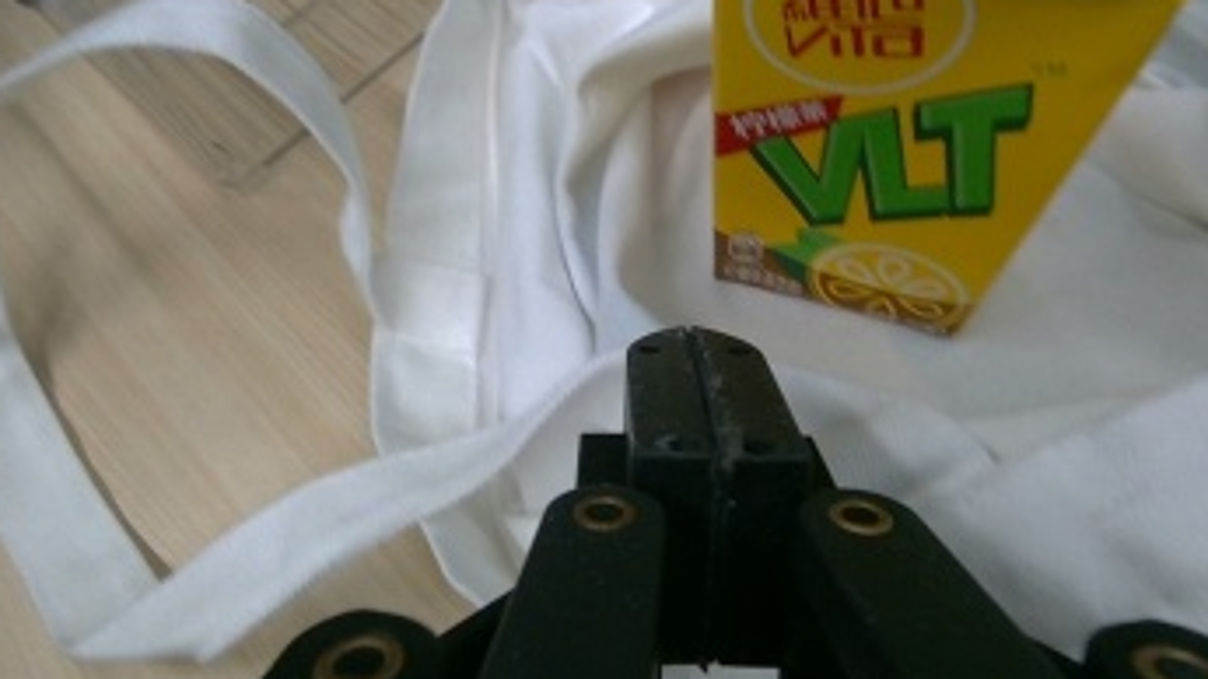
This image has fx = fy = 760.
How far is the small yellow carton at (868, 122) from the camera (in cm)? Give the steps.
Physical span ≈ 6.2 cm
Endpoints: (716, 122), (1097, 122)
Apparent span = 1097 − 716 = 381 px
Distance = focal length × physical span ÷ apparent span = 760 × 6.2 ÷ 381 = 12.4 cm
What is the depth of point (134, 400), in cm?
21.7
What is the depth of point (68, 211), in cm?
25.0
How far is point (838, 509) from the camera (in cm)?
7.2
